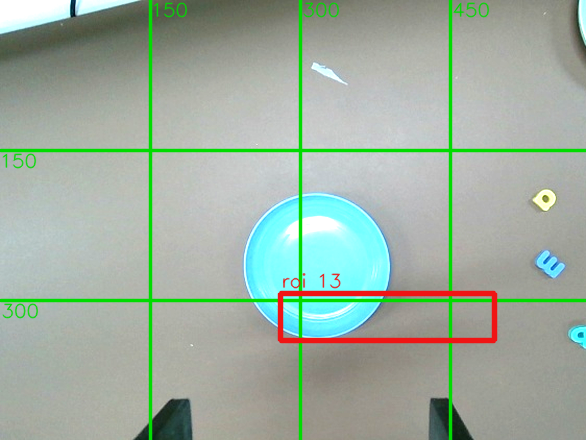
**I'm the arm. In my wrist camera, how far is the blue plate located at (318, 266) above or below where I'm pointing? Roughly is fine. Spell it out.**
Eleven millimetres up.

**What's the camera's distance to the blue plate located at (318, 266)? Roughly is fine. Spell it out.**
Five hundred sixty-four millimetres.

